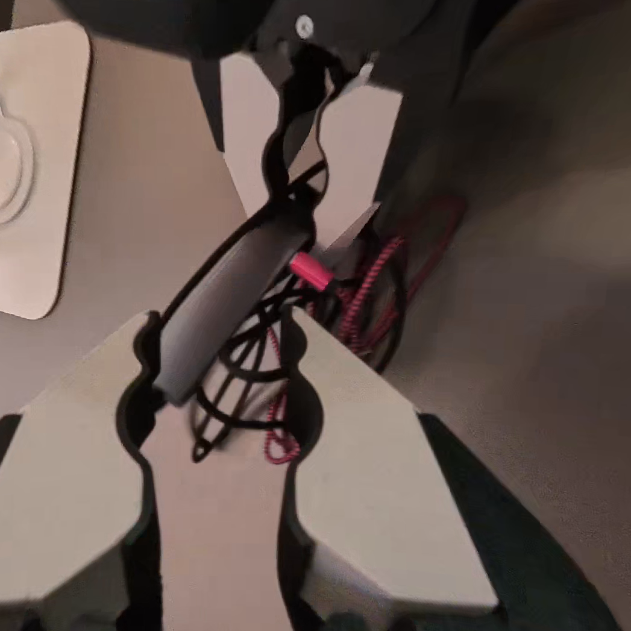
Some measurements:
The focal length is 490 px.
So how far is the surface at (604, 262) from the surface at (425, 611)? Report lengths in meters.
0.214
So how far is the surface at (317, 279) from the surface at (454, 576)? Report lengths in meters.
0.149
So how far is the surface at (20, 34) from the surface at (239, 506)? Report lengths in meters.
0.406
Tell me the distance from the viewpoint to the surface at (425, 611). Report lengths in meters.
0.062
